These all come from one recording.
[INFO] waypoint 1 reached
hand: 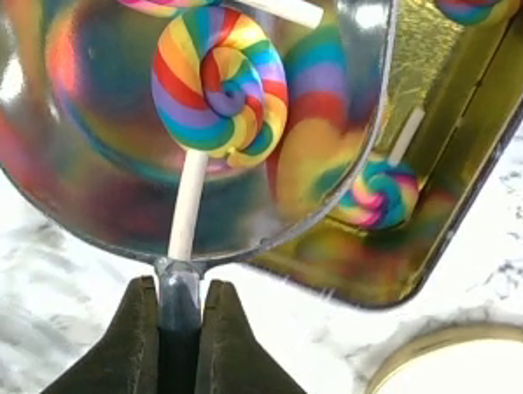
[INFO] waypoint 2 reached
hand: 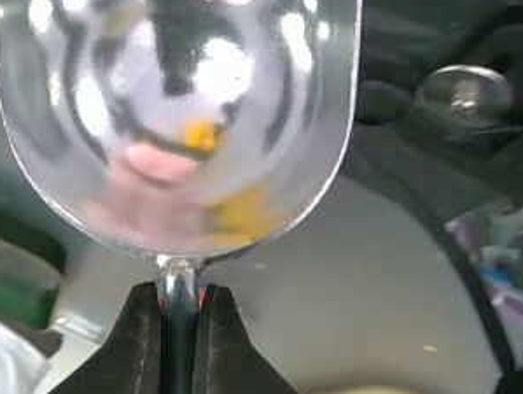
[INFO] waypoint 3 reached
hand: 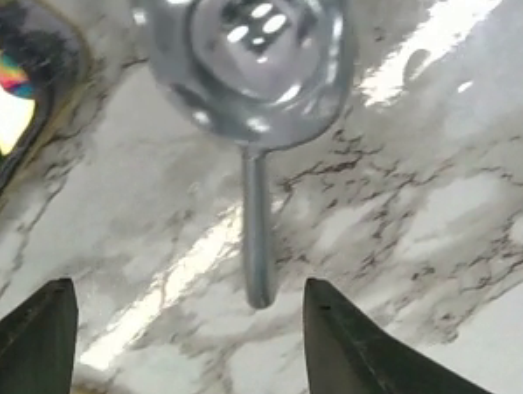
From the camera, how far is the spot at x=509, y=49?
0.222 meters
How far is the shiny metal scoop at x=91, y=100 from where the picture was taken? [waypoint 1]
0.116 meters
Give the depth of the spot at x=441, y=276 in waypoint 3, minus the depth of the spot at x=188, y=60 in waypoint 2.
0.140 meters
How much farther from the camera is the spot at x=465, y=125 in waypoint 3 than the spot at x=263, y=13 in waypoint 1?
0.121 meters
